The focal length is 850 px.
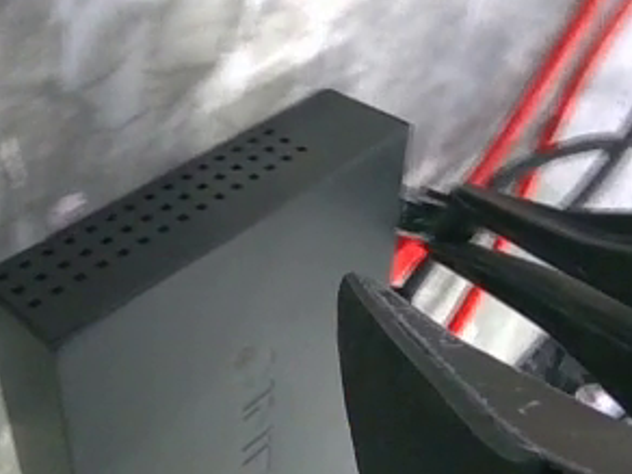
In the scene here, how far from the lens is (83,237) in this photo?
0.515 ft

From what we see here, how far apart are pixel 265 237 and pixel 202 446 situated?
0.05 meters

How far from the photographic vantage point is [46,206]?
153 mm

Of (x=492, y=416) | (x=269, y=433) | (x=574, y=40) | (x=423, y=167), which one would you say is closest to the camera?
(x=492, y=416)

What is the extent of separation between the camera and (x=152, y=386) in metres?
0.16

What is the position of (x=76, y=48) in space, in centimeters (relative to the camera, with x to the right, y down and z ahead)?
(-4.2, -3.3, 14.3)

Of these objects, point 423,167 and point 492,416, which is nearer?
point 492,416

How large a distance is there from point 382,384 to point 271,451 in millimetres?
98

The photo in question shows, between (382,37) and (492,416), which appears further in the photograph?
(382,37)

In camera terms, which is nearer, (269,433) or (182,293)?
(182,293)

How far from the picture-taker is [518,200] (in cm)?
23.5

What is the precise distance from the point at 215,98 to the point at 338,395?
0.09 meters

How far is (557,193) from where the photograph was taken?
1.250 ft

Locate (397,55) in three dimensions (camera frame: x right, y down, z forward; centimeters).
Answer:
(2.1, -4.8, 22.8)

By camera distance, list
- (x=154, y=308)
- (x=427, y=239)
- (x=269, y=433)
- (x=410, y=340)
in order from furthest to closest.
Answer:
(x=427, y=239) → (x=269, y=433) → (x=154, y=308) → (x=410, y=340)

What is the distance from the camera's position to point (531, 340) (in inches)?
17.78

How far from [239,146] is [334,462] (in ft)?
0.34

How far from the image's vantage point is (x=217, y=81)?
0.18 metres

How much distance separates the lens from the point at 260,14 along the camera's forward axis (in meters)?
0.18

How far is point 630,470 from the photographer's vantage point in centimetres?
7.2

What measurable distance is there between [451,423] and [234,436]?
0.366 feet

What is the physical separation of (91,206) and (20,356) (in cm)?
3.3

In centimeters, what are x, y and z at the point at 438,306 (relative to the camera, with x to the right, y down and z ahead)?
(4.4, 2.5, 32.7)
